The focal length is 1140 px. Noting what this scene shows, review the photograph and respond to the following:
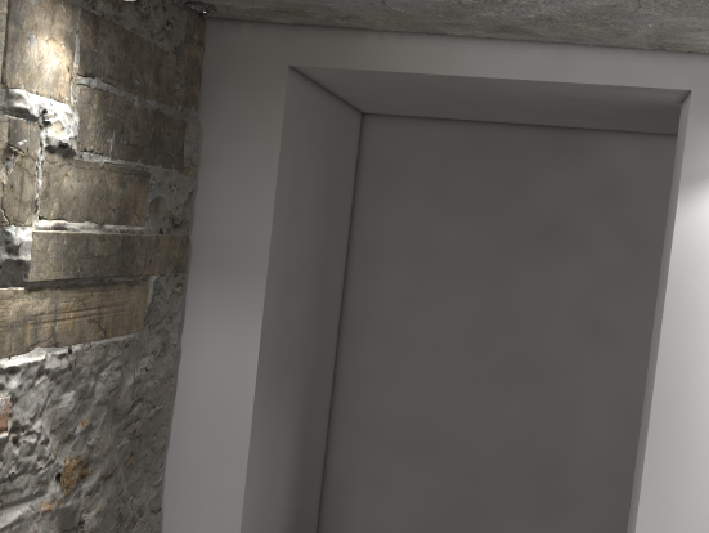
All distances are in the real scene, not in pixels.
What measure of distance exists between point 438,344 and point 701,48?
6.64ft

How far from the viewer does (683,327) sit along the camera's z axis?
3596 mm

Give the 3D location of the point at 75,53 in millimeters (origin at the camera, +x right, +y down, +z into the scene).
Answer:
(-703, -536, 2873)

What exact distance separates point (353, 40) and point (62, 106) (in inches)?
48.9

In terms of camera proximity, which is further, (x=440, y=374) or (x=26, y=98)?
(x=440, y=374)

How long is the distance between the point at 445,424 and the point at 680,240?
5.95ft

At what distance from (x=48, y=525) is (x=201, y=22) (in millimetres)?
1713

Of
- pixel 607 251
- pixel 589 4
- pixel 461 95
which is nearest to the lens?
pixel 589 4

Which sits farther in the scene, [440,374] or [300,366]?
[440,374]

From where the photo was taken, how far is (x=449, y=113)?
4879 millimetres

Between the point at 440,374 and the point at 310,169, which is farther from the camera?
the point at 440,374

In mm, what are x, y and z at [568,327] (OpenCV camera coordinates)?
(932, 268, 5005)

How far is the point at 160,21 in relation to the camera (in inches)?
133

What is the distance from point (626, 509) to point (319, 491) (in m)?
1.36

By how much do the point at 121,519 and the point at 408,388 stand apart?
188 cm

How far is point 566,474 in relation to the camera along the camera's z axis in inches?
198

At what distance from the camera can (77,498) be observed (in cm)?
316

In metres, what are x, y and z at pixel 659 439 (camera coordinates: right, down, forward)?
(0.96, 0.55, 3.62)

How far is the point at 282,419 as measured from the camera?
169 inches

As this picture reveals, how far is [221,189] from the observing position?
3.87 m

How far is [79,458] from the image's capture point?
315 centimetres

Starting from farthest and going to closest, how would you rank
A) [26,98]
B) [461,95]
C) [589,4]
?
[461,95] → [589,4] → [26,98]

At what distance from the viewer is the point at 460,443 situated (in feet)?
16.7
